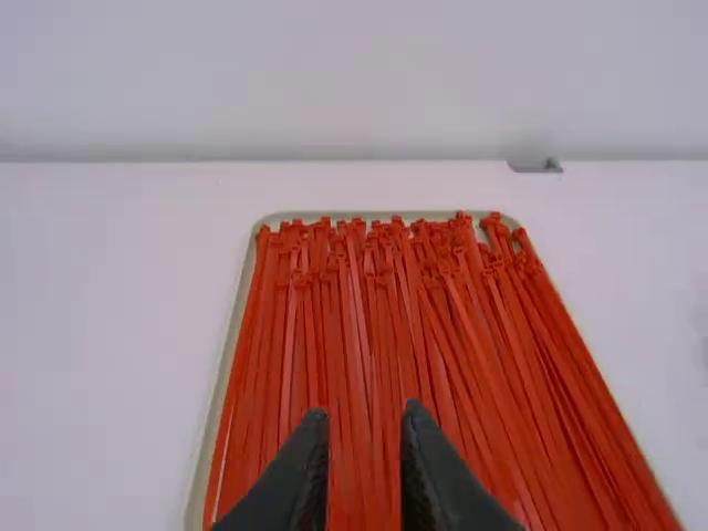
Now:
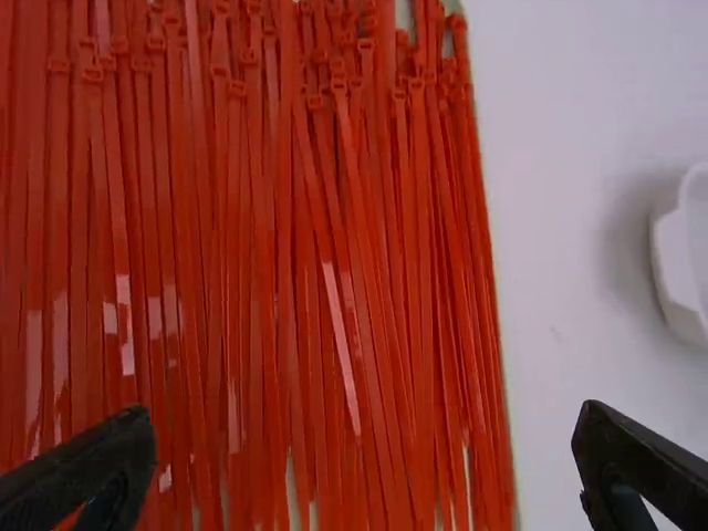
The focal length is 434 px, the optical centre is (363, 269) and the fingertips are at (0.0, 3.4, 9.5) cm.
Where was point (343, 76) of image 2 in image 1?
[447, 267]
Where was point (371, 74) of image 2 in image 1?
[465, 264]
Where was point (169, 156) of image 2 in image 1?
[341, 323]
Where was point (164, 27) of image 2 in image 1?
[337, 259]
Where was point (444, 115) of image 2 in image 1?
[524, 280]
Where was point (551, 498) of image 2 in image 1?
out of view
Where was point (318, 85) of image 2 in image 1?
[431, 277]
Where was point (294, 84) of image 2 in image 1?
[416, 277]
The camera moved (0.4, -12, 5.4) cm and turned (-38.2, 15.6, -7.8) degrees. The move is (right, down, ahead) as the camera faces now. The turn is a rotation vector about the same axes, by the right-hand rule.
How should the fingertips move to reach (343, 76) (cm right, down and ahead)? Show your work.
Match in image 1: (447, 267)
Lens distortion: small
With the camera's turn undone = (447, 267) rotated by (38.2, -15.6, 7.8) degrees = (353, -66)
Disparity in y = -66 − 76 = -142 px
Pixels from centre = -66 − 269 = -335 px
Depth = (focal length × move down − pixels from centre × move ahead) / disparity = (434 × (-12) − (-335) × 5.4) / (-142) = (-5208 − (-1809)) / (-142) = -3399 / (-142) = 23.9 cm
Right of the camera ≈ -1.1 cm
Down from the camera ≈ -10.8 cm
Offset = (right, down, depth) − fingertips = (-1.1, -10.8, 23.9) − (0.0, 3.4, 9.5) = (-1.1, -14.2, 14.4) cm
Would the fingertips close on that exact spot? no
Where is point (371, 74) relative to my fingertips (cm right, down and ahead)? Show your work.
Match in image 1: (465, 264)
Lens distortion: small
With the camera's turn undone = (465, 264) rotated by (38.2, -15.6, 7.8) degrees = (375, -65)
Disparity in y = -65 − 74 = -139 px
Pixels from centre = -65 − 269 = -334 px
Depth = (focal length × move down − pixels from centre × move ahead) / disparity = (434 × (-12) − (-334) × 5.4) / (-139) = (-5208 − (-1803.6)) / (-139) = -3404.4 / (-139) = 24.5 cm
Right of the camera = (x − centre x) × depth / focal length = (371 − 363) × 24.5 / 434 = 0.5 cm
Down from the camera = (y − centre y) × depth / focal length = (74 − 269) × 24.5 / 434 = -11.0 cm
Offset = (right, down, depth) − fingertips = (0.5, -11.0, 24.5) − (0.0, 3.4, 9.5) = (0.5, -14.4, 15.0) cm
Would the fingertips close on that exact spot? no
